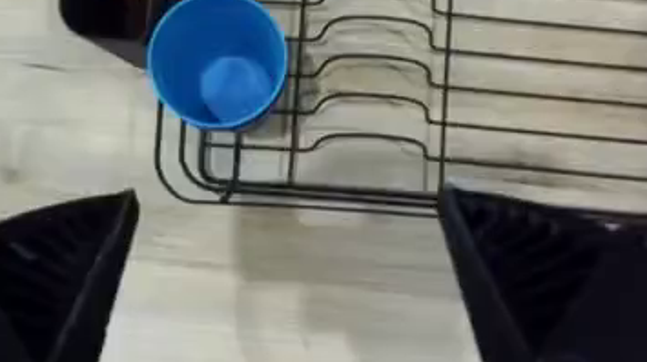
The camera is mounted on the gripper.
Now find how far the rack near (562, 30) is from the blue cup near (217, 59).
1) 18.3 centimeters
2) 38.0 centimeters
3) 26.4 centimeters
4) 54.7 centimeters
3
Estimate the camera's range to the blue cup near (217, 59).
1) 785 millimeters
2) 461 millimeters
2
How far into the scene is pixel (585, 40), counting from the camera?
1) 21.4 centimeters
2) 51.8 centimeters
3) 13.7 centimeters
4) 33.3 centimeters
2
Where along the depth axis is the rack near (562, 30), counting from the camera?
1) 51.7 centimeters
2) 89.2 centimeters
1
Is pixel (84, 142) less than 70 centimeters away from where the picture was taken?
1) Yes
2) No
1
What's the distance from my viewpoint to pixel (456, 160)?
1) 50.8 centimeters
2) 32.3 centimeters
1
